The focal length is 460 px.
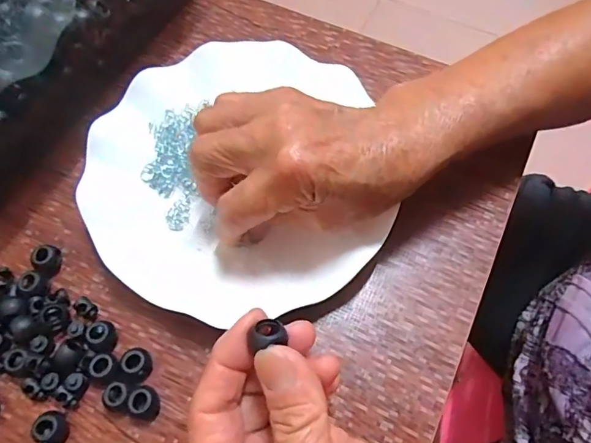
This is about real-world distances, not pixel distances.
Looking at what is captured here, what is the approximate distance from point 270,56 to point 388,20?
99.2 centimetres

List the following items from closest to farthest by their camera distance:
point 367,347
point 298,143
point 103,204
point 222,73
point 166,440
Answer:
1. point 298,143
2. point 166,440
3. point 103,204
4. point 222,73
5. point 367,347

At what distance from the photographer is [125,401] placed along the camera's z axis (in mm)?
231

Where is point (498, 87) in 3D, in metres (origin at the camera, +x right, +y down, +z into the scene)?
(0.104, -0.069, 0.238)

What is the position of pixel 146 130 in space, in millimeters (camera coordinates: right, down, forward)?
(-96, -58, 297)

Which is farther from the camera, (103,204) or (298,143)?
(103,204)

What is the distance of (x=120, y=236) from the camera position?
0.864 ft

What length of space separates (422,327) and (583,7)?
843 millimetres

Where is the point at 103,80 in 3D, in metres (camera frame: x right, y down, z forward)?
(-0.130, -0.096, 0.314)

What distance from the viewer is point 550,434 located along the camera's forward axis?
0.885 feet

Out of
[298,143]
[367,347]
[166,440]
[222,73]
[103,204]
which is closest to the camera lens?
[298,143]

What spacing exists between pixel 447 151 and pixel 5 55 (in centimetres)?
23.7

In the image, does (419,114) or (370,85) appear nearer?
(419,114)

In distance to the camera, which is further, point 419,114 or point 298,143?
point 419,114

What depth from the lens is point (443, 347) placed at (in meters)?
1.014

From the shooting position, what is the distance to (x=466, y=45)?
116.7 cm

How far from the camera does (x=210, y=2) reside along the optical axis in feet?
1.210

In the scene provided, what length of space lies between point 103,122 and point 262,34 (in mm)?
141

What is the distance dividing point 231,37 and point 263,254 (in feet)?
0.610

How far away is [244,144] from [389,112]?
75mm

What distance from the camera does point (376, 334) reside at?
1057mm

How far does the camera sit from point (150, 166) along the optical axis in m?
0.289

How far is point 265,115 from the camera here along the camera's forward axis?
8.64 inches
